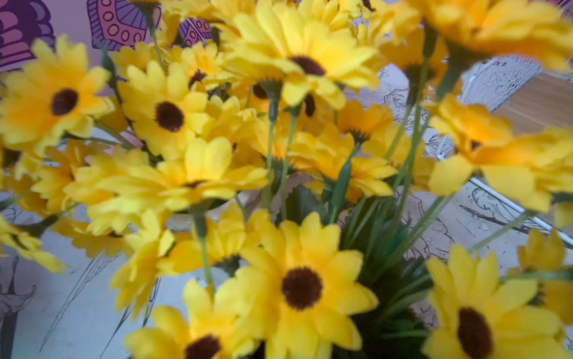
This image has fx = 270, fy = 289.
1. how about the point at (160, 47), is it farther than 6 cm from the camera
(yes/no)
Yes
2. Depth estimate for the point at (119, 159), please. Roughly is fine.
12 cm from the camera.
3. Is it the case that the point at (365, 0) is closer to the camera than the point at (264, 139)? (yes/no)
No
4. Ranking the point at (523, 172) and the point at (8, 36) by distance from the camera, which comes out farther?
The point at (8, 36), by depth.
5. I want to know how far the point at (12, 291) is from the camera. Roughly is fine.
It's about 23 cm away.
